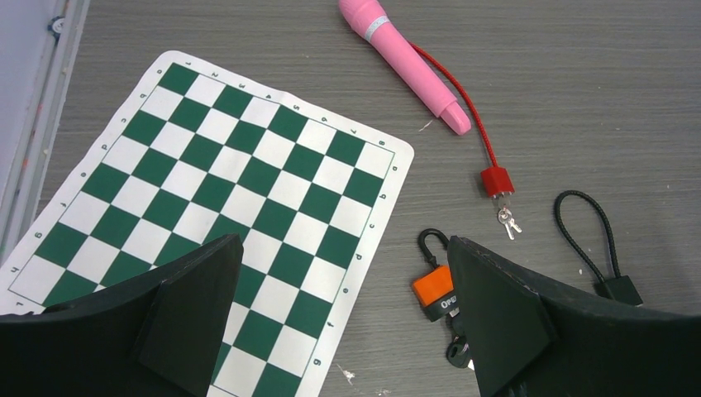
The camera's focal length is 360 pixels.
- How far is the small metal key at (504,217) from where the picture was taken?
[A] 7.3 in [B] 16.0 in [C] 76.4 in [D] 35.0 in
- B
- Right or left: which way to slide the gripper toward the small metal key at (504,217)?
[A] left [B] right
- B
